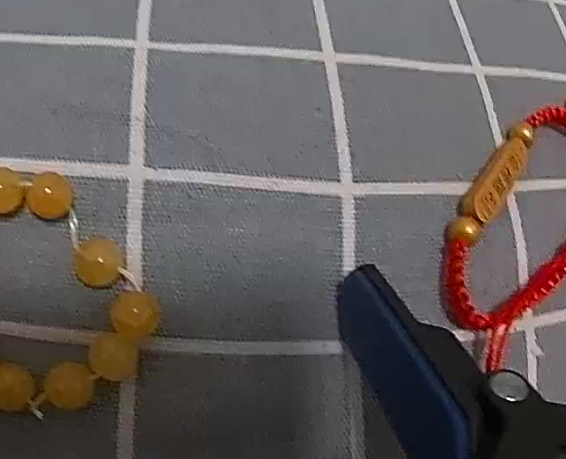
- checking depth order, the spot at (386, 392) or the spot at (495, 53) nearer the camera?
- the spot at (386, 392)
- Let me know the depth of the spot at (255, 308). No need to be exact.
- roughly 0.12 m
- Quick check: how far is the spot at (386, 392) from the spot at (113, 192)? No need to be exact.
- roughly 0.07 m
- Could you check which is nearer to the camera, the spot at (305, 144) or the spot at (135, 410)?
- the spot at (135, 410)
- What's the range from the camera to the spot at (113, 192)? No need to be exact.
- roughly 0.11 m
- Looking at this photo, what's the depth of the spot at (85, 306)? No need to be exact.
- roughly 0.11 m
